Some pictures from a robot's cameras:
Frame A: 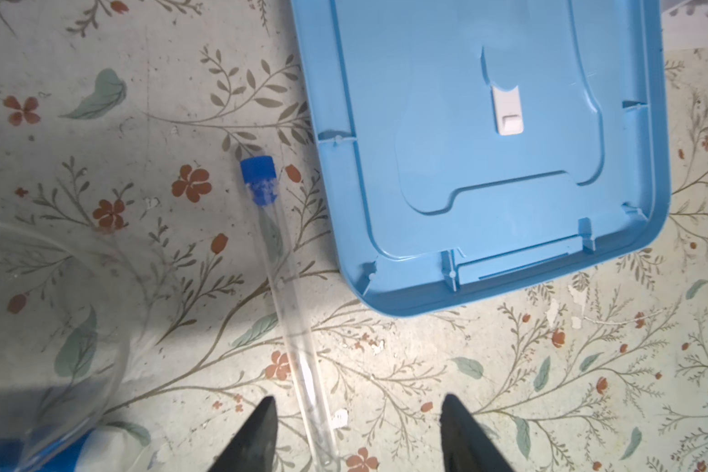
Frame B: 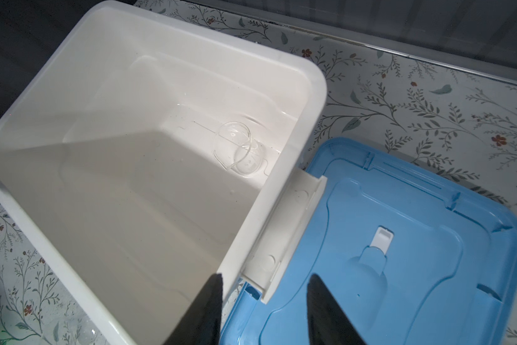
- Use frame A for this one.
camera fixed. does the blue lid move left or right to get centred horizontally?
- Left.
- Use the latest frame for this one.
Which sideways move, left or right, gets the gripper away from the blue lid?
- Left.
